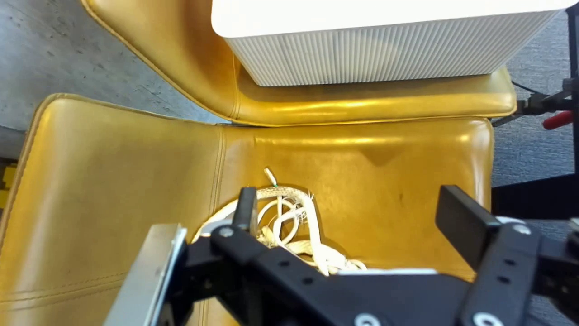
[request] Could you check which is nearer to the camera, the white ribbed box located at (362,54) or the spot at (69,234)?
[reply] the spot at (69,234)
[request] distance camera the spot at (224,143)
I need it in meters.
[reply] 0.507m
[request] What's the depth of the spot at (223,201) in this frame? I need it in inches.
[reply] 20.0in
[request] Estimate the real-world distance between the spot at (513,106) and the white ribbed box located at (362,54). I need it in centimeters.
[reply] 24.3cm
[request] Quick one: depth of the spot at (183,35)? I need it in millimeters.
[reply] 415mm
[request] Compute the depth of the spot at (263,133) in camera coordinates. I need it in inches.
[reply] 20.8in
